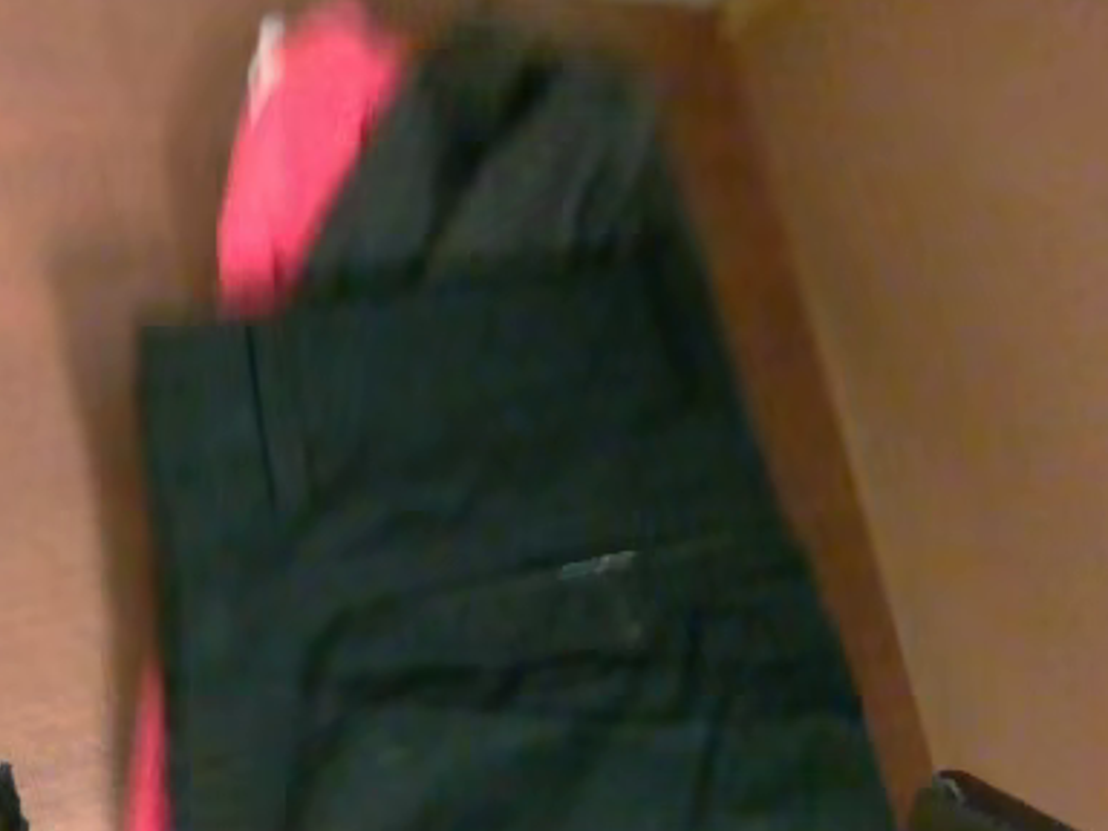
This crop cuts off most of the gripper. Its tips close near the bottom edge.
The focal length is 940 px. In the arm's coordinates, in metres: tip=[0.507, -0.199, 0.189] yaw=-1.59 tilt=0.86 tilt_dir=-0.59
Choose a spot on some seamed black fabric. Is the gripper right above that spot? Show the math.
Seamed black fabric: pixel (523, 783)
Where the gripper would land: (85, 759)
Offset right in the picture ~ 0.116 m
Offset up in the picture ~ -0.007 m
Picture right, in the arm's axes = (cos(yaw), sin(yaw)) = (cos(-1.59), sin(-1.59)) = (-0.019, -1.000)
Picture up, in the arm's axes = (-sin(yaw), cos(yaw)) = (1.000, -0.019)
Move = offset right * picture right + offset up * picture up = 0.116 * (-0.019, -1.000) + (-0.007) * (1.000, -0.019) = (-0.009, -0.116) m
New position = tip + move = (0.507, -0.199) + (-0.009, -0.116) = (0.498, -0.315) m
Length of the move = sqrt((-0.009)**2 + (-0.116)**2) = 0.116 m
Lined up (within 0.02 m)? 0.116 >= 0.02, so no
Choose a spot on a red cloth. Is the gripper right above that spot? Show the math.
Red cloth: pixel (327, 88)
Where the gripper would land: (85, 759)
Offset right in the picture ~ 0.048 m
Offset up in the picture ~ 0.213 m
Picture right, in the arm's axes = (cos(yaw), sin(yaw)) = (cos(-1.59), sin(-1.59)) = (-0.019, -1.000)
Picture up, in the arm's axes = (-sin(yaw), cos(yaw)) = (1.000, -0.019)
Move = offset right * picture right + offset up * picture up = 0.048 * (-0.019, -1.000) + 0.213 * (1.000, -0.019) = (0.212, -0.052) m
New position = tip + move = (0.507, -0.199) + (0.212, -0.052) = (0.719, -0.251) m
Length of the move = sqrt(0.212**2 + (-0.052)**2) = 0.218 m
Lined up (within 0.02 m)? 0.218 >= 0.02, so no
